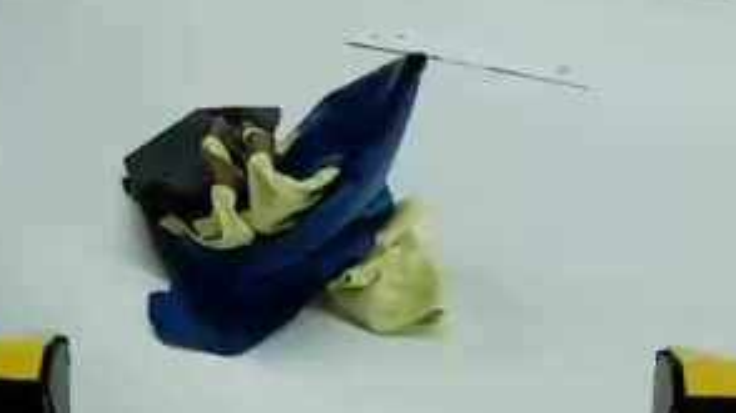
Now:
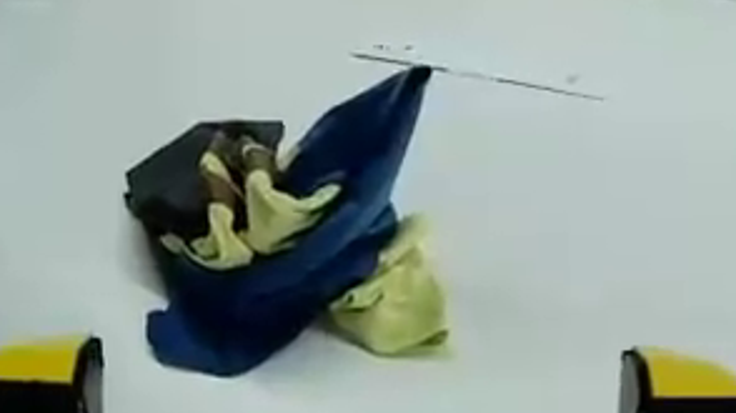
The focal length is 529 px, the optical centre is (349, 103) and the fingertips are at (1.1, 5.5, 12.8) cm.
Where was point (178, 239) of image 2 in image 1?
[180, 220]
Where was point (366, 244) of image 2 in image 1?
[363, 225]
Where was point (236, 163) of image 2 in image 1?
[237, 147]
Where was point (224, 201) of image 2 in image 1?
[226, 183]
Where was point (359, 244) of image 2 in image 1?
[356, 225]
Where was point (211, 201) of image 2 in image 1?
[213, 183]
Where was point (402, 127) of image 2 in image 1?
[399, 113]
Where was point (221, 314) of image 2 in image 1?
[222, 293]
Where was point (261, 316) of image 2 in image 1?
[261, 295]
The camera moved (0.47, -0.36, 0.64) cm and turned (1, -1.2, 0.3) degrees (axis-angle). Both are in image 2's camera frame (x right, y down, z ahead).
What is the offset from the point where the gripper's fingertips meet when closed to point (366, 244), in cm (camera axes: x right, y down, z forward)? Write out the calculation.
Same point in image 1: (363, 225)
Lens distortion: small
With the camera's turn undone = (363, 225) rotated by (-1, 1.2, -0.3) degrees = (375, 235)
Disparity in x = 375 - 366 = 9 px, too small to triangulate
Estimated depth ≈ 26.6 cm
Right of the camera = (x - centre x) * depth / focal length = (366 - 349) * 26.6 / 529 = 0.9 cm
Down from the camera = (y - centre y) * depth / focal length = (244 - 103) * 26.6 / 529 = 7.1 cm
From the fingertips = (right, down, depth) - fingertips = (0.9, 7.1, 26.6) - (1.1, 5.5, 12.8) = (-0.2, 1.6, 13.8) cm
Between the fingers? no
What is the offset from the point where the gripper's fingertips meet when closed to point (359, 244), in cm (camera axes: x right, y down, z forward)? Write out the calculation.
Same point in image 1: (356, 225)
Lens distortion: small
With the camera's turn undone = (356, 225) rotated by (-1, 1.2, -0.3) degrees = (368, 235)
Disparity in x = 368 - 359 = 9 px, too small to triangulate
Estimated depth ≈ 26.3 cm
Right of the camera ≈ 0.5 cm
Down from the camera ≈ 7.2 cm
From the fingertips = (right, down, depth) - fingertips = (0.5, 7.2, 26.3) - (1.1, 5.5, 12.8) = (-0.6, 1.7, 13.5) cm
Between the fingers? no
